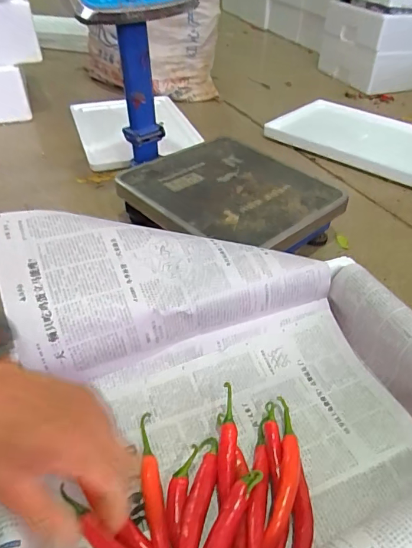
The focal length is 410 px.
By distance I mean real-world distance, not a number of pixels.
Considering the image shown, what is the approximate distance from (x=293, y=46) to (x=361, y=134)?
0.965m

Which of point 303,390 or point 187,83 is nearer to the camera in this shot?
point 303,390

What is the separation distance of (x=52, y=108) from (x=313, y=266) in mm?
1116

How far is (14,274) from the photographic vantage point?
18.61 inches

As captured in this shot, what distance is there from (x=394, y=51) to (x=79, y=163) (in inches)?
43.54

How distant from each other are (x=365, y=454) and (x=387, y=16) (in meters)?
1.320

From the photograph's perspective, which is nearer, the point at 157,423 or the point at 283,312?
the point at 157,423

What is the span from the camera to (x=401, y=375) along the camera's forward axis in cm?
46.0

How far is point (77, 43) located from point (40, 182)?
0.915 meters

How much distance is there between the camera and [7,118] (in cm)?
111.7

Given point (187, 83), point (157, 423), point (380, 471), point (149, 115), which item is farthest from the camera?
point (187, 83)

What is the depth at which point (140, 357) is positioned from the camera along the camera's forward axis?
51.5 centimetres

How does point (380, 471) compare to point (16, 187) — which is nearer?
point (380, 471)

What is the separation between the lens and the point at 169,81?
1249mm

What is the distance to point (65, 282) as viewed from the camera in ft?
1.550

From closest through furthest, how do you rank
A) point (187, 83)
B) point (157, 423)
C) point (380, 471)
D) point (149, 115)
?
1. point (380, 471)
2. point (157, 423)
3. point (149, 115)
4. point (187, 83)

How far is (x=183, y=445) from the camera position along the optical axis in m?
0.447

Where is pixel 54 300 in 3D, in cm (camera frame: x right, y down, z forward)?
(-16.6, 2.9, 45.9)

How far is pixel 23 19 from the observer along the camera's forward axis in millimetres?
1030

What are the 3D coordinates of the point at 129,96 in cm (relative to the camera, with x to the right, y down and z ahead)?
(-14.4, -33.8, 80.0)

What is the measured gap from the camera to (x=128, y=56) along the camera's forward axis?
730 millimetres

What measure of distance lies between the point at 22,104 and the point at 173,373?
93.7cm

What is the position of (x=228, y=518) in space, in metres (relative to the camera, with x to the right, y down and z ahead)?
(0.020, 0.223, 0.364)
